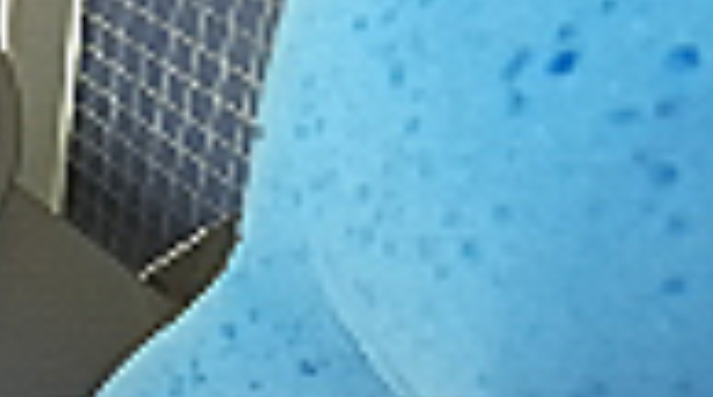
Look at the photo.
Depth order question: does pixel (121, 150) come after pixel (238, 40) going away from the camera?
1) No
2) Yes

2)

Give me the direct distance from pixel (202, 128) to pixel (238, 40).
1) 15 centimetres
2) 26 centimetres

1)

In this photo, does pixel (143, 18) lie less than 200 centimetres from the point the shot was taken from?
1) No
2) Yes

2)

